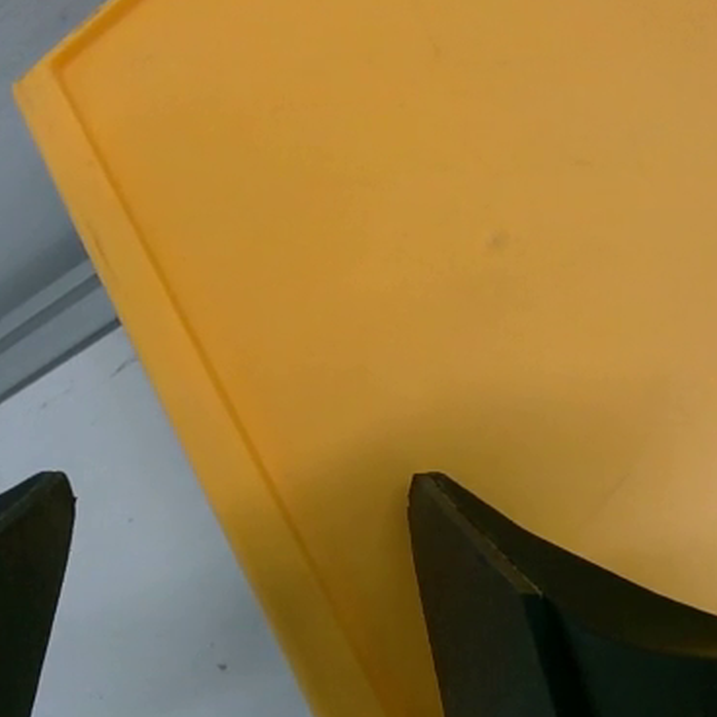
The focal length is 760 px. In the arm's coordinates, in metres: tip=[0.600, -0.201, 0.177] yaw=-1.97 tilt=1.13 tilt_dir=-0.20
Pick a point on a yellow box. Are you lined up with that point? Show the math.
Yellow box: at (511, 211)
Where the gripper would land if it went straight down: (268, 496)
Offset right in the picture ~ 0.053 m
Offset up in the picture ~ 0.056 m
Picture right, in the arm's axes = (cos(yaw), sin(yaw)) = (cos(-1.97), sin(-1.97)) = (-0.389, -0.921)
Picture up, in the arm's axes = (-sin(yaw), cos(yaw)) = (0.921, -0.389)
Move = offset right * picture right + offset up * picture up = 0.053 * (-0.389, -0.921) + 0.056 * (0.921, -0.389) = (0.031, -0.071) m
Goal = tip + move = (0.600, -0.201) + (0.031, -0.071) = (0.631, -0.272) m
Length of the move = sqrt(0.031**2 + (-0.071)**2) = 0.077 m
Lined up (within 0.02 m)? 0.077 >= 0.02, so no
